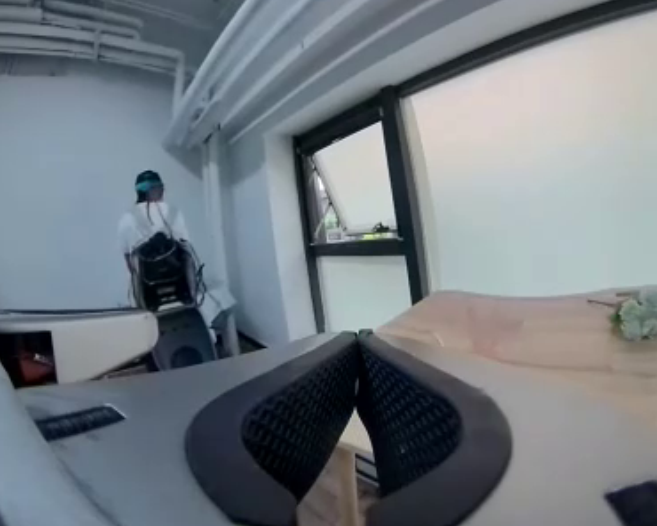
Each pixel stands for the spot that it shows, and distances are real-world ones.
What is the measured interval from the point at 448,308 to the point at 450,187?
68.3 centimetres

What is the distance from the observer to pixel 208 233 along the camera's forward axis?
2353mm

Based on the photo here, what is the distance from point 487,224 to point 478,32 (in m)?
0.866

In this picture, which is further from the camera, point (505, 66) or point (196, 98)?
point (196, 98)

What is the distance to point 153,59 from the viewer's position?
5.595ft

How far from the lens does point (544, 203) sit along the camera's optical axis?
2.951ft

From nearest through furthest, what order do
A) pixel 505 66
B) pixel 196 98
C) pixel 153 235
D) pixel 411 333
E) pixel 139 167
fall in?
pixel 411 333 < pixel 505 66 < pixel 153 235 < pixel 196 98 < pixel 139 167

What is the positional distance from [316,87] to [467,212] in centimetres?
106.4

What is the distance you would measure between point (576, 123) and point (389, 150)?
0.907 metres

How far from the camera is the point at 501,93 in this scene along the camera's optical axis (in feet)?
2.921

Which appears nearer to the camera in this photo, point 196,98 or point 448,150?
point 448,150

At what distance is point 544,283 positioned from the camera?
3.209 ft

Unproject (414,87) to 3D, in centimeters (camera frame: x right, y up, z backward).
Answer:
(44.6, 90.5, -115.5)

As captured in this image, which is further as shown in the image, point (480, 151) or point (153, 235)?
point (153, 235)

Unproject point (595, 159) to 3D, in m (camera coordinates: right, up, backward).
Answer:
(1.040, 0.344, -0.694)

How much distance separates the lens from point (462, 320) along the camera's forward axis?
714mm

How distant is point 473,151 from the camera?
107.5 centimetres

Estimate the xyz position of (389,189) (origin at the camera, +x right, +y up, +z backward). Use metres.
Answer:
(0.396, 0.470, -1.657)

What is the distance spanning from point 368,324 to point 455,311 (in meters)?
1.067

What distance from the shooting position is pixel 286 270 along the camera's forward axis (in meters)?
1.942

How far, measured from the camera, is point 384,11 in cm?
85.4

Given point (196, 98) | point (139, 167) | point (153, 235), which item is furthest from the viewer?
point (139, 167)

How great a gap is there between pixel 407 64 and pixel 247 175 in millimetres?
1491
